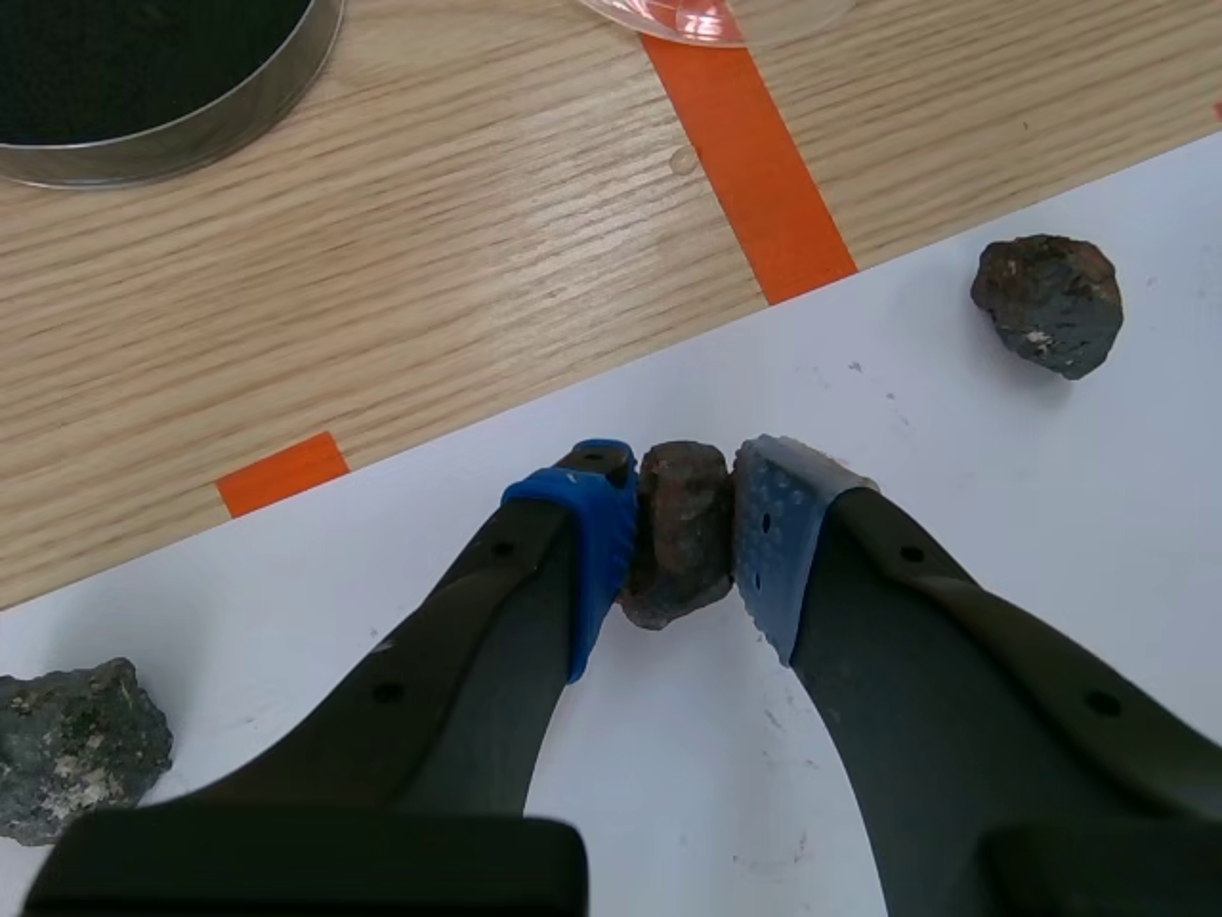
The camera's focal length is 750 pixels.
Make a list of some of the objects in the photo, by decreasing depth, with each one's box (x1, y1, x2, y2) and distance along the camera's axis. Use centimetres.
- orange tape strip: [643, 36, 857, 304]; 14.5 cm
- dark gray rock: [619, 441, 733, 630]; 14.2 cm
- round metal container: [0, 0, 344, 187]; 13.1 cm
- dark gray rock: [972, 235, 1123, 380]; 13.0 cm
- orange tape strip: [216, 432, 349, 518]; 12.5 cm
- white paper sheet: [0, 136, 1222, 917]; 12.4 cm
- dark gray rock: [0, 659, 172, 846]; 9.7 cm

